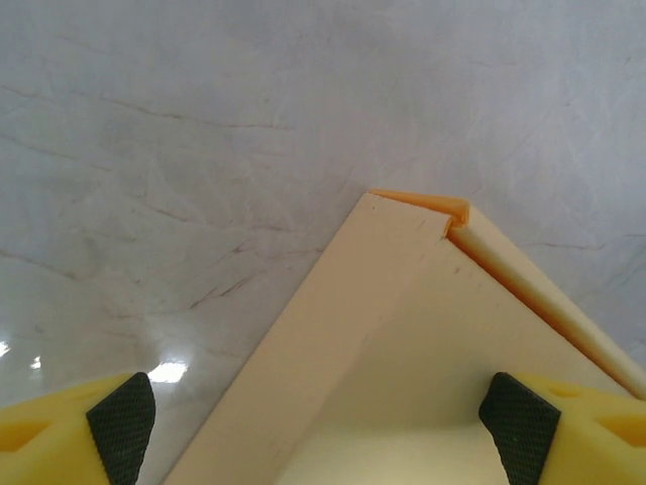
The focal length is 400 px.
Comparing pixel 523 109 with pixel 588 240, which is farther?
pixel 588 240

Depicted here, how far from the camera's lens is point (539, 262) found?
0.461 feet

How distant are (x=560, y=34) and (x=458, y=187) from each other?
0.056 m

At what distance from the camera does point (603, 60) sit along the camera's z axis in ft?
0.421

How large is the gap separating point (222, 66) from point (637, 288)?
180mm

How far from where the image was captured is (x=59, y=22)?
8.1cm

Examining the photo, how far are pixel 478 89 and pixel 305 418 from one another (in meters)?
0.102

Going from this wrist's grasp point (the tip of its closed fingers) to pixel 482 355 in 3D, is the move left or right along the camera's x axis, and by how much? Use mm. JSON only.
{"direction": "right", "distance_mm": 37}

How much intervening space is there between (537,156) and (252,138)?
3.68 inches

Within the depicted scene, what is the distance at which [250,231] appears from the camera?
0.342 ft

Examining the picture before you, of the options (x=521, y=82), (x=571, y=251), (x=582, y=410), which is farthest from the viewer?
(x=571, y=251)

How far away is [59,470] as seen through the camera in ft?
0.200

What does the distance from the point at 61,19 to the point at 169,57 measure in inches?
0.84

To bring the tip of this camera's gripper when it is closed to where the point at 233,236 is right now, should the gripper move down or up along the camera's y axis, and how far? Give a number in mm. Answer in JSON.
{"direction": "up", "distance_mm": 37}

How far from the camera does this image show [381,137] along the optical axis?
4.32 inches

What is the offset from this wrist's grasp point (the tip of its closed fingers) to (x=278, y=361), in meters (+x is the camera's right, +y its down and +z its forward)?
(-0.011, -0.006, 0.007)

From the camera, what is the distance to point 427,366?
84 mm

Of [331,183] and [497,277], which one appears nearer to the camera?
[497,277]

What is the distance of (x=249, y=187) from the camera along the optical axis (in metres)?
0.101

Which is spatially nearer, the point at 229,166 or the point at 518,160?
the point at 229,166

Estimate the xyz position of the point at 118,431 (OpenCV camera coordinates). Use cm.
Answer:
(-3.9, 3.7, 7.8)

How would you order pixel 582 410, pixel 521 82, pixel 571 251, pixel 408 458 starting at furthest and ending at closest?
pixel 571 251 → pixel 521 82 → pixel 408 458 → pixel 582 410

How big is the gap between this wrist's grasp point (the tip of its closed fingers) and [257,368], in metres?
0.021

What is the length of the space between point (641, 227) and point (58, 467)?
0.196 m

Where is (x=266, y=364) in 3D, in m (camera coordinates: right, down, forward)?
(-0.013, 0.031, 0.103)

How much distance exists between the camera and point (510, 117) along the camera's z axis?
122mm

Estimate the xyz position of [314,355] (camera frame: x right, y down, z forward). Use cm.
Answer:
(-0.1, 2.5, 8.9)
